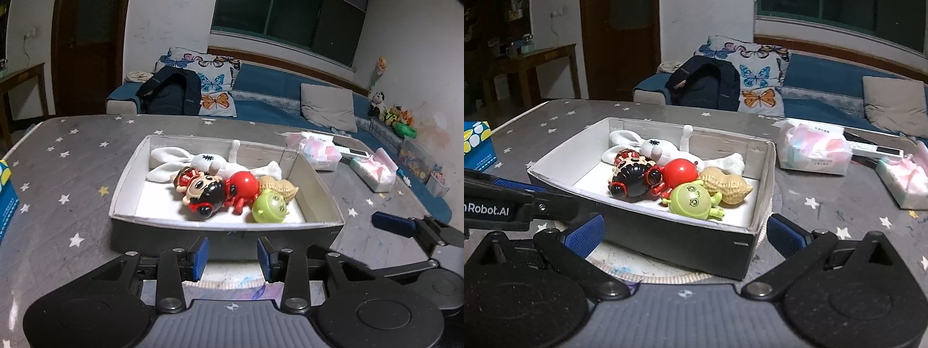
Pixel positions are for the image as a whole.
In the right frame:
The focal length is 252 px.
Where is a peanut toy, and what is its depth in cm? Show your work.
Pixel: (726, 187)
Opposite edges: (706, 168), (743, 201)
Size in the image = √((743 − 706)² + (201 − 168)²) = 50 px
True size ≈ 6.5 cm
Distance from the camera = focal length × true size ÷ size in the image = 252 × 6.5 ÷ 50 = 32.8 cm
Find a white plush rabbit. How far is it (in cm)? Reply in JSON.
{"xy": [652, 147], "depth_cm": 37.4}
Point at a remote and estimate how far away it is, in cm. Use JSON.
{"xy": [878, 151], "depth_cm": 37.7}
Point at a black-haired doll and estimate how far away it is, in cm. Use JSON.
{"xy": [631, 178], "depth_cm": 31.2}
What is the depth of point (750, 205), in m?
0.325
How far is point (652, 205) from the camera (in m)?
0.328
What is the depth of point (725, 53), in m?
1.636
